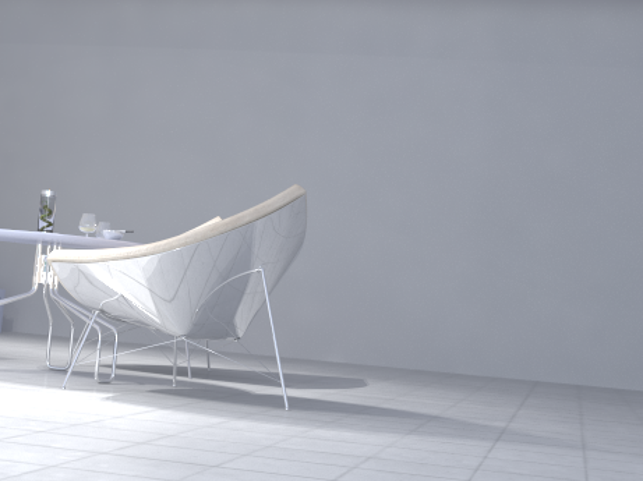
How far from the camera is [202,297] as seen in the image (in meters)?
4.12

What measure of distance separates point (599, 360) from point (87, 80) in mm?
4109

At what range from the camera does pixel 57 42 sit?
9051 mm

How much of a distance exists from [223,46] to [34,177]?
1.70m

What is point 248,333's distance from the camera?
861cm

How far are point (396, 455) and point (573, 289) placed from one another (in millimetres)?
5334

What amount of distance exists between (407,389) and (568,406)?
746 millimetres

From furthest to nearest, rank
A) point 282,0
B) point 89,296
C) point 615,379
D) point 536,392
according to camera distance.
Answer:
point 282,0
point 615,379
point 536,392
point 89,296

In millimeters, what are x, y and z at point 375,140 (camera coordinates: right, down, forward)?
(373, -694, 8526)

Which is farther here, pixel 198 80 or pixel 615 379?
pixel 198 80

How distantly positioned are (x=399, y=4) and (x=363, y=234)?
5.31ft

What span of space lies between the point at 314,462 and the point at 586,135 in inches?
231

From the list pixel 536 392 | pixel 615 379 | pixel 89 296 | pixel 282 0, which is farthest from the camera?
pixel 282 0

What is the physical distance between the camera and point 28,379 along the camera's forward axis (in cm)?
447

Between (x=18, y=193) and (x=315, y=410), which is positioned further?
(x=18, y=193)

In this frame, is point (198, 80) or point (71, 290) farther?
point (198, 80)

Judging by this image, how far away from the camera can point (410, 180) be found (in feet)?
27.8

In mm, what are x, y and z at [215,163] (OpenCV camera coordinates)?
(-753, -545, 8740)

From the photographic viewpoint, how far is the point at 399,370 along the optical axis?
26.4ft

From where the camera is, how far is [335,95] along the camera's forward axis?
8604 mm

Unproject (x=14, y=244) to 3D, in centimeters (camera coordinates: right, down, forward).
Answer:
(-225, 3, 900)

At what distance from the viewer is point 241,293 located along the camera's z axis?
4245mm

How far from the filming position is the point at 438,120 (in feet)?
27.7
